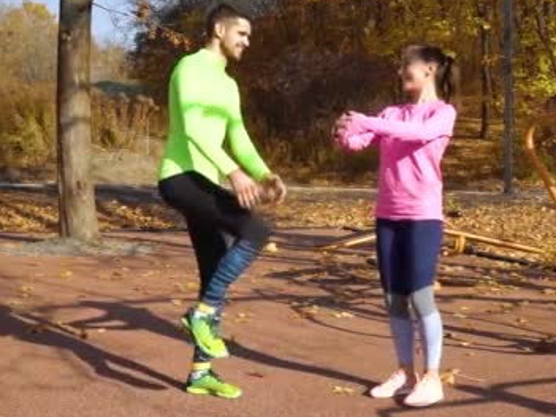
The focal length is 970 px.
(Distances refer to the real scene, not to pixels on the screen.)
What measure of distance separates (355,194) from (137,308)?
12250 millimetres

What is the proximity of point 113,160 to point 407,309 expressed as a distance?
17.1m

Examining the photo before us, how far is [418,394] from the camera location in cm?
414

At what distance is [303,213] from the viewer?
598 inches

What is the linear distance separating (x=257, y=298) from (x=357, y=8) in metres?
24.5

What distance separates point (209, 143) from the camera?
401cm

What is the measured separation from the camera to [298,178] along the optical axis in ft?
78.9

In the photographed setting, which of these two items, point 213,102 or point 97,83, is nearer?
point 213,102

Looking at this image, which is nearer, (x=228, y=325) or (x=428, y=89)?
(x=428, y=89)

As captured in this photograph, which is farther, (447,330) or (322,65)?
(322,65)

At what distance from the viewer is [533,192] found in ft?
64.8

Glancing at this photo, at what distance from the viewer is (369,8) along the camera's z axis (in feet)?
97.8

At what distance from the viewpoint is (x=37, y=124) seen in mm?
21966

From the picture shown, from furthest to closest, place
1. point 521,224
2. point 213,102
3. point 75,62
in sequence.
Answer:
point 521,224
point 75,62
point 213,102

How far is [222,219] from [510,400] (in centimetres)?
150

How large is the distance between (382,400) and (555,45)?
2243cm

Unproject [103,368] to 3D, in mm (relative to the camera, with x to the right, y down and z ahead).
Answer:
(-846, 778, 4760)

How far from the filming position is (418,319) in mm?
4226

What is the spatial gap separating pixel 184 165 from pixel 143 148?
1836 centimetres

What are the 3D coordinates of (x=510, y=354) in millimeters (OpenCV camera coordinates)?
(1276, 800, 5256)

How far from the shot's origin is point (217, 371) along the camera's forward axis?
4.77 metres

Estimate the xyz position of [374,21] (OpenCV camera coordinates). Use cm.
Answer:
(295, -570, 2935)

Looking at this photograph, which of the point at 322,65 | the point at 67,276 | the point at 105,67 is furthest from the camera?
the point at 105,67
